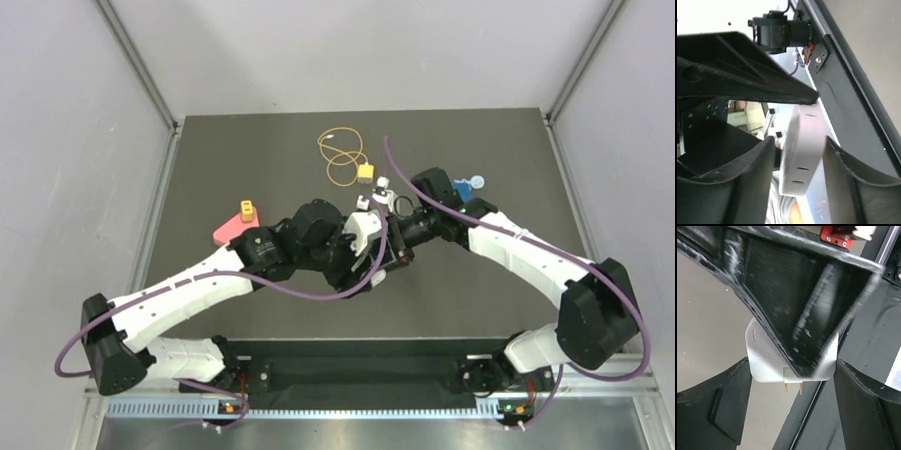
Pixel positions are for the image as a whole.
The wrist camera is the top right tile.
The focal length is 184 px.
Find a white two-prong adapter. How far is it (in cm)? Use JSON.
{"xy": [800, 144], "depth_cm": 10.5}
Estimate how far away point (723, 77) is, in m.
0.10
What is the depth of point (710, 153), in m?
0.15
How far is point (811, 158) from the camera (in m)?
0.11
